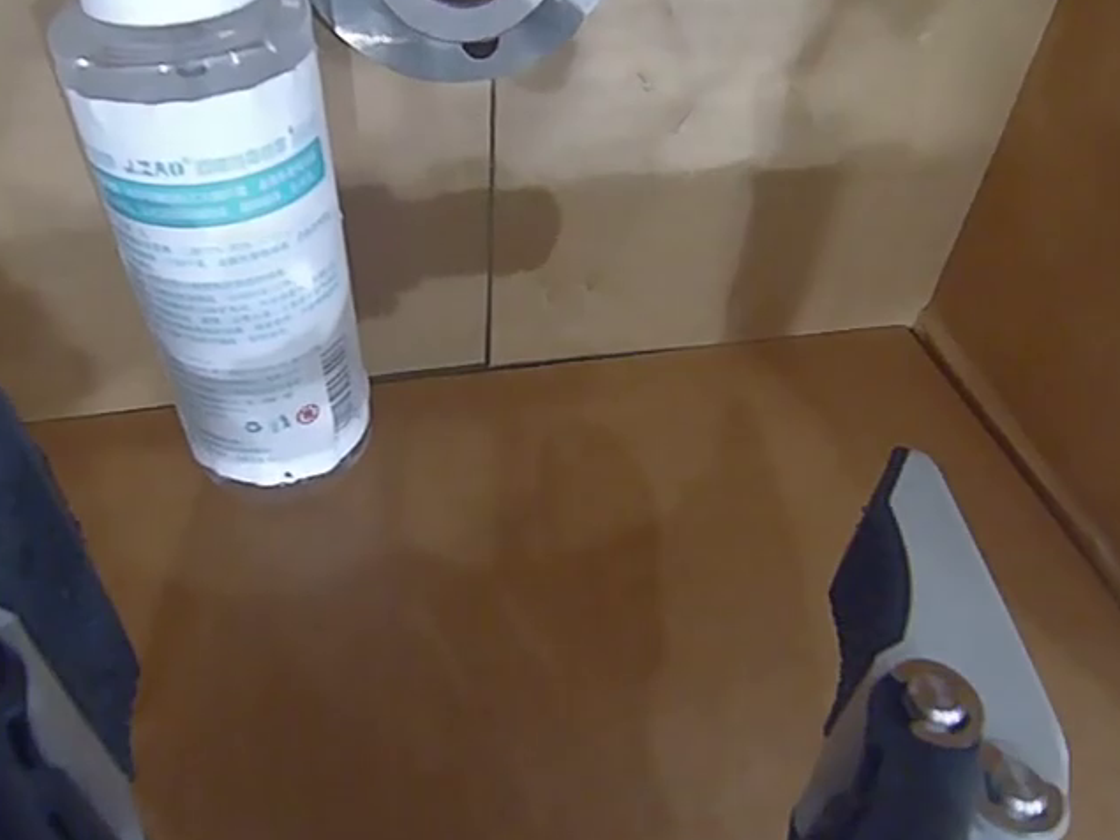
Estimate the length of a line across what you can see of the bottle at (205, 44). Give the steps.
Real span ≈ 3.8 cm
Edges: (65, 93), (308, 9)
Span in the image = √((308 − 65)² + (93 − 9)²) = 257 px
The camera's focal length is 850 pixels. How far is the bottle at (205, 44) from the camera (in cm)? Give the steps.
Distance from the camera = focal length × real span ÷ span in the image = 850 × 3.8 ÷ 257 = 12.6 cm
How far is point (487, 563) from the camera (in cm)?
16.8
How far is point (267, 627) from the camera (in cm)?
15.9
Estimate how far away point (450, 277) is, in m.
0.189
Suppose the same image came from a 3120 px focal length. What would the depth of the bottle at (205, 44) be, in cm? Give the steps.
Distance from the camera = focal length × real span ÷ span in the image = 3120 × 3.8 ÷ 257 = 46.1 cm
